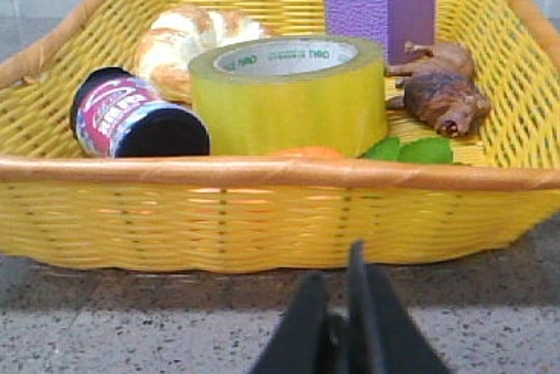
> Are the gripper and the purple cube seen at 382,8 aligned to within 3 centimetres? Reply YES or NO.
NO
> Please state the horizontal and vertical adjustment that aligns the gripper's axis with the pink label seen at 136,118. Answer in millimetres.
The in-plane displacement from the gripper axis to the pink label seen at 136,118 amounts to 94 millimetres to the left and 49 millimetres down.
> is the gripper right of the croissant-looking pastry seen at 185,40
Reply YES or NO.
YES
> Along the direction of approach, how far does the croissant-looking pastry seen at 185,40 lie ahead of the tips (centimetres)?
The croissant-looking pastry seen at 185,40 is 38.5 centimetres ahead.
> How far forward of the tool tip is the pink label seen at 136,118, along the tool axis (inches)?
Looks like 8.9 inches.
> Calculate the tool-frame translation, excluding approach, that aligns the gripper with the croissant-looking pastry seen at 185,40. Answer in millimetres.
The alignment correction needed for the croissant-looking pastry seen at 185,40 in gripper coordinates is 101 millimetres to the left and 52 millimetres down.
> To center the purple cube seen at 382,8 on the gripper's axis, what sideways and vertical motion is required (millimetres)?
In the tool frame, pointing the fingers straight at the purple cube seen at 382,8 calls for a shift of 30 millimetres to the right and 36 millimetres down.
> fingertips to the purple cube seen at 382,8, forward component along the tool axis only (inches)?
Something like 16.2 inches.
